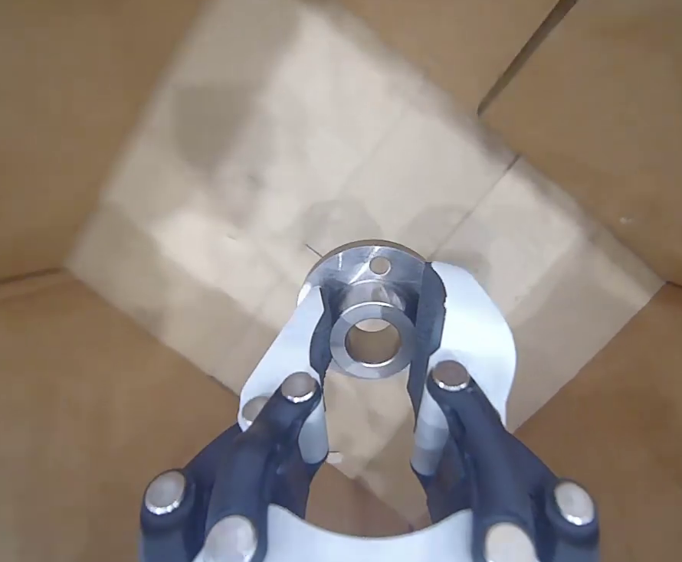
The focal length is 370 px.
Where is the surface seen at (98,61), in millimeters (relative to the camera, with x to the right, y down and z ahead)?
(-111, -100, 176)

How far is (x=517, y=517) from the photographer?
0.056m

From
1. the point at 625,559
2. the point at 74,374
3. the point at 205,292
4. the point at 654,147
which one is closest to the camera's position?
the point at 654,147

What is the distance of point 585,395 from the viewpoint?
18.7 centimetres

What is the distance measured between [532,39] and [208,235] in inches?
7.44

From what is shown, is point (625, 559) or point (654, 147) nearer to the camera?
point (654, 147)

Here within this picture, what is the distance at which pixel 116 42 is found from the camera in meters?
0.176

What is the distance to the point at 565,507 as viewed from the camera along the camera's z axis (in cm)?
5.9

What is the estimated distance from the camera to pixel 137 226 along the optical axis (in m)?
0.230

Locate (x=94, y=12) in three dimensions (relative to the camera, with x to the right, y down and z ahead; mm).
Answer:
(-102, -111, 158)

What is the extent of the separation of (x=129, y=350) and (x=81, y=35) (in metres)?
0.164

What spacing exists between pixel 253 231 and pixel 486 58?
0.150 meters

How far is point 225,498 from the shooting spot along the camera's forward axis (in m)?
0.064

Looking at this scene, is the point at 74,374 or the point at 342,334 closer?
the point at 342,334

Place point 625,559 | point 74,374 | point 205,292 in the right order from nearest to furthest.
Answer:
point 625,559
point 74,374
point 205,292

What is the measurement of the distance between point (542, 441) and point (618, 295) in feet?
0.311

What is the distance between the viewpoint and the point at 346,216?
0.211m

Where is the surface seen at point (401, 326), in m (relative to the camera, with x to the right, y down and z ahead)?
(0.019, 0.015, 0.118)

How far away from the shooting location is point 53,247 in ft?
0.729

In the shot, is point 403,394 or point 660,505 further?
point 403,394

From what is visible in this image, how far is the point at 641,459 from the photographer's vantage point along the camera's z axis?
0.134 m

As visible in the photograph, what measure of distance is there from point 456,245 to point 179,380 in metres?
0.188

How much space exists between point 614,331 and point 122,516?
0.878ft
